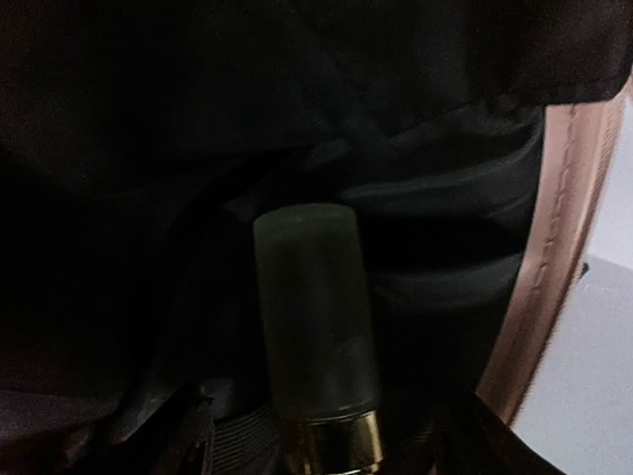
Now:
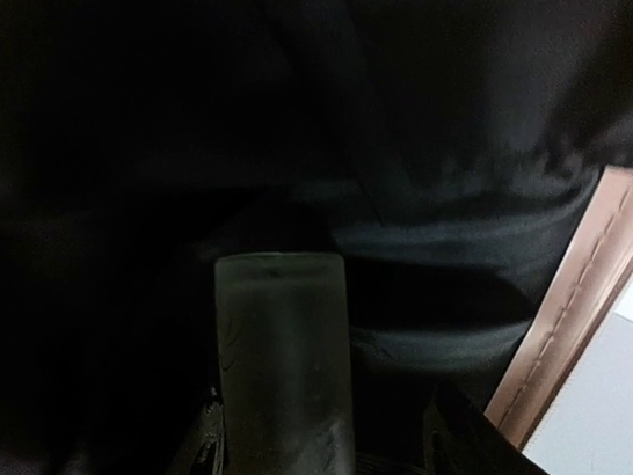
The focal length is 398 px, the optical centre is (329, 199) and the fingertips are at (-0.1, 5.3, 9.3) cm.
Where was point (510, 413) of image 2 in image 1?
[517, 342]
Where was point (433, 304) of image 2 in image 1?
[436, 247]
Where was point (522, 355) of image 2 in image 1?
[521, 286]
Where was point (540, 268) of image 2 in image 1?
[519, 204]
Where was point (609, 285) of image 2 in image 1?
[582, 212]
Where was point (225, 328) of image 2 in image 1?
[263, 274]
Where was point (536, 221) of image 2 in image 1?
[502, 161]
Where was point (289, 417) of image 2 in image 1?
[316, 343]
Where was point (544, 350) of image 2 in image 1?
[539, 279]
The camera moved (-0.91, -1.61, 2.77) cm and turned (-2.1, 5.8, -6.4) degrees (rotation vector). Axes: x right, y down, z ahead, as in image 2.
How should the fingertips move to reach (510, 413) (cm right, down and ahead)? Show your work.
Same point in image 1: (517, 342)
Lens distortion: too large to triangulate
Depth: about 10.9 cm
Right of the camera: about 6.0 cm
Down from the camera: about 7.1 cm
Offset = (right, down, depth) - fingertips = (6.0, 7.1, 10.9) - (-0.1, 5.3, 9.3) = (6.1, 1.8, 1.6) cm
Between the fingers? no
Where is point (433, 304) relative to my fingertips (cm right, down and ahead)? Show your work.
Same point in image 1: (436, 247)
Lens distortion: small
With the camera's turn undone = (436, 247) rotated by (2.1, -5.8, 6.4) degrees = (389, 241)
Disparity in y = 241 - 304 = -63 px
Pixels from centre = 241 - 199 = 42 px
Depth = (focal length * move down - pixels from centre * move ahead) / disparity = (398 * (-1.61) - 42 * 2.77) / (-63) = (-640.78 - 116.34) / (-63) = -757.12 / (-63) = 12.0 cm
Right of the camera: about 3.3 cm
Down from the camera: about 3.3 cm
Offset = (right, down, depth) - fingertips = (3.3, 3.3, 12.0) - (-0.1, 5.3, 9.3) = (3.4, -2.0, 2.7) cm
Between the fingers? no
